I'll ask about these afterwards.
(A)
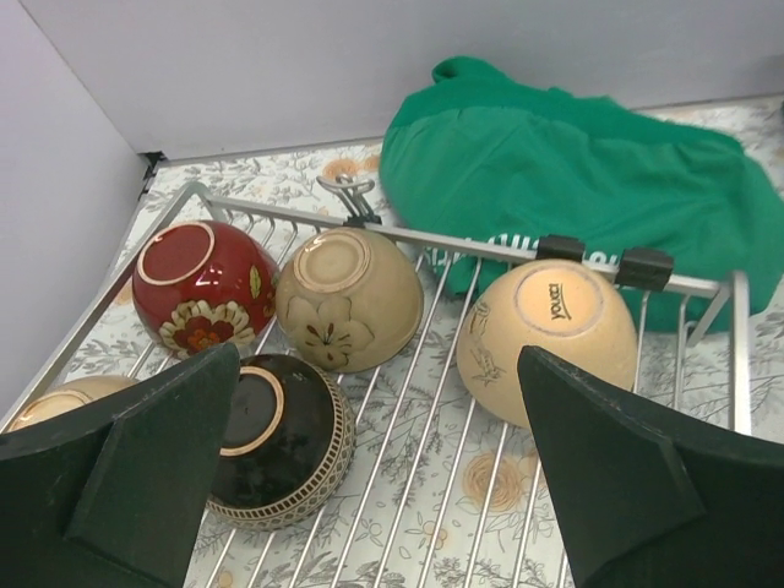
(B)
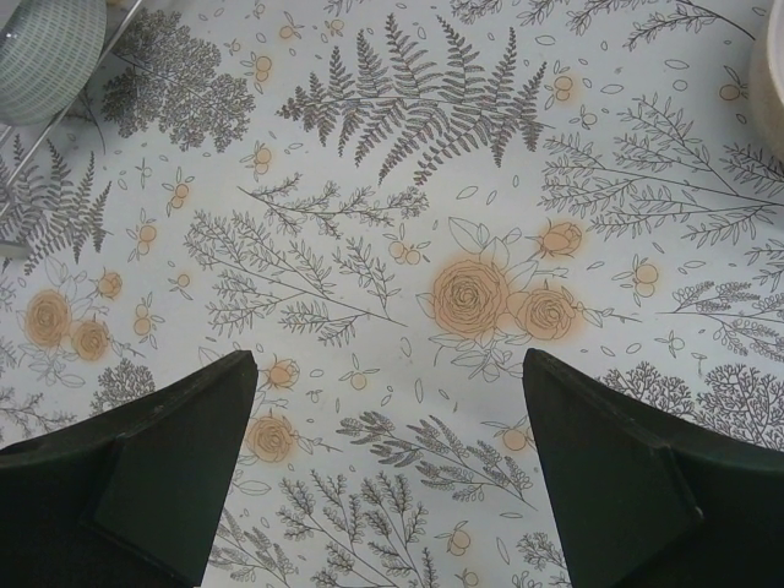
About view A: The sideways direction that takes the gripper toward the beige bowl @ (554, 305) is right.
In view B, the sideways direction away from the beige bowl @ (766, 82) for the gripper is left.
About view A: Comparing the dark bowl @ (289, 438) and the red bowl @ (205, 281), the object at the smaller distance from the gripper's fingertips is the dark bowl.
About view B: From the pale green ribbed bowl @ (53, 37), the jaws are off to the right as seen in the photo.
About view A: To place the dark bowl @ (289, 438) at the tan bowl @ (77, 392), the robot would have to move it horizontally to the left in the image.
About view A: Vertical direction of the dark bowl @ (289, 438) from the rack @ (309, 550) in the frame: up
